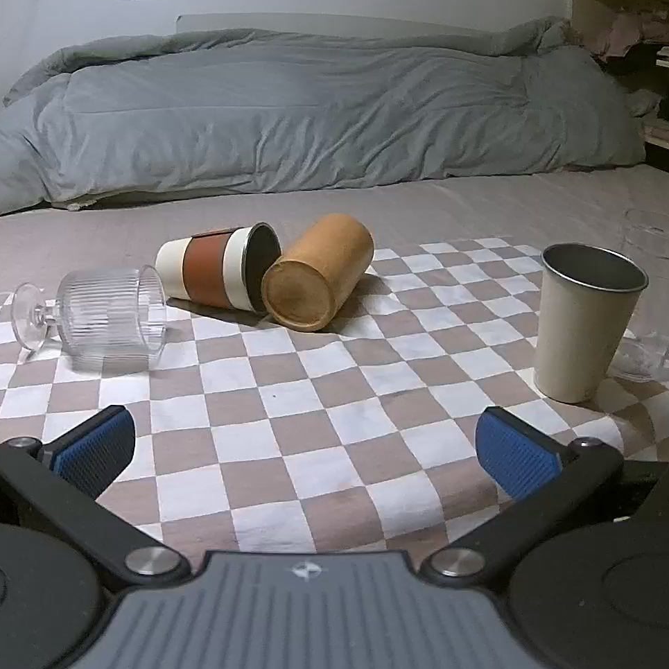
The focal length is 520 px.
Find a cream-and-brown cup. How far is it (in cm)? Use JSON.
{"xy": [211, 267], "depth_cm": 44.1}
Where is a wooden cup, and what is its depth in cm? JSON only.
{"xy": [304, 288], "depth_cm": 42.9}
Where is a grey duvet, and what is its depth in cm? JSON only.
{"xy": [208, 110], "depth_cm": 105.9}
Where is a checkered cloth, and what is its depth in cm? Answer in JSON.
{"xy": [277, 439], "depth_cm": 32.4}
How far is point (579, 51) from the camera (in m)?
1.451
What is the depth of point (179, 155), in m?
1.015
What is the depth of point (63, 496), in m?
0.076
